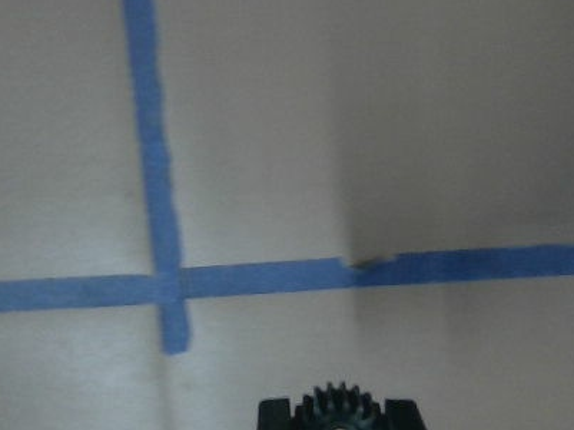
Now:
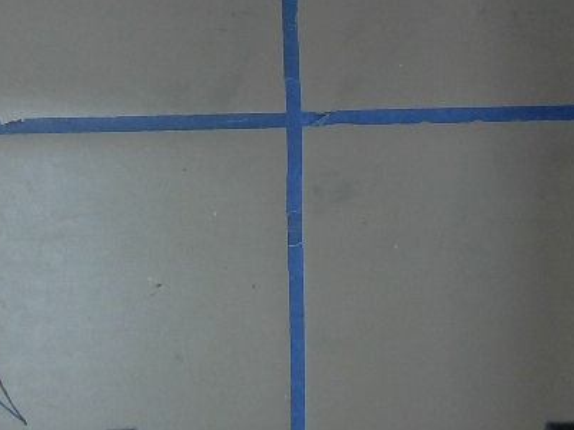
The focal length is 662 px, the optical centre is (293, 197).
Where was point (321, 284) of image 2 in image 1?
out of view
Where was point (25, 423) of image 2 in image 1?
out of view
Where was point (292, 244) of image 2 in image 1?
out of view
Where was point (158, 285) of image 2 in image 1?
out of view
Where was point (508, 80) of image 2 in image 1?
out of view
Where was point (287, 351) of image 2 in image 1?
out of view
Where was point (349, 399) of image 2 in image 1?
out of view
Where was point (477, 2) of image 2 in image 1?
out of view
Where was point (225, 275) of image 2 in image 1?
out of view
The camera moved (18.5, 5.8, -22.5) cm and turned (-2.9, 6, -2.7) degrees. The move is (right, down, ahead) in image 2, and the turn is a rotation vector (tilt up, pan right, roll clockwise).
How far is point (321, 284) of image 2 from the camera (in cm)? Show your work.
Match in image 1: out of view, so can't triangulate
Estimated depth ≈ 46.0 cm
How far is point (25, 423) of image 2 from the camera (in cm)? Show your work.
Match in image 1: out of view, so can't triangulate
Estimated depth ≈ 46.7 cm
